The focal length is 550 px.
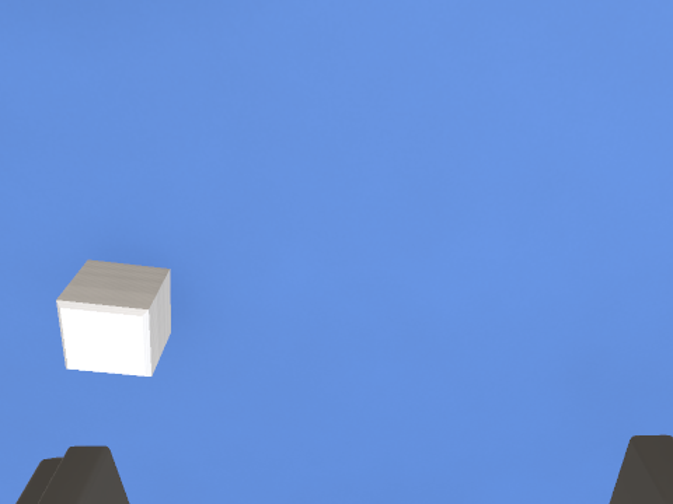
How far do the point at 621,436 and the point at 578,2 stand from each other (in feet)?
0.373

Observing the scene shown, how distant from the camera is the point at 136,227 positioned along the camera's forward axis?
118mm

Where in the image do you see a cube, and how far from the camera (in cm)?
(115, 318), 10.8 cm

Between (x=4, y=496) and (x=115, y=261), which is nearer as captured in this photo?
(x=115, y=261)

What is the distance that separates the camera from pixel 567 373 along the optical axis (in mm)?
138

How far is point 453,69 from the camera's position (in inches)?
3.99

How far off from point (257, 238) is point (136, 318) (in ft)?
0.095

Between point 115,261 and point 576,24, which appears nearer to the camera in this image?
point 576,24

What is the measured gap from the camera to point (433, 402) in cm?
14.3

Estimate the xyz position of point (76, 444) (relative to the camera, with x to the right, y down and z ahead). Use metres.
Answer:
(-0.070, 0.052, 0.151)

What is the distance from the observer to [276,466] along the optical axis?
155 mm

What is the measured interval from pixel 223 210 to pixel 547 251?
0.232ft

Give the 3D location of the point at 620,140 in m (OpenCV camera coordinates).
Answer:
(0.056, -0.022, 0.108)

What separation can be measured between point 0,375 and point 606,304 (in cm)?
14.7

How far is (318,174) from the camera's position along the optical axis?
112mm

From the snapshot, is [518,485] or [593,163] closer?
[593,163]

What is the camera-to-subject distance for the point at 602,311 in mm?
128

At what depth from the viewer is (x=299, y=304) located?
128 millimetres
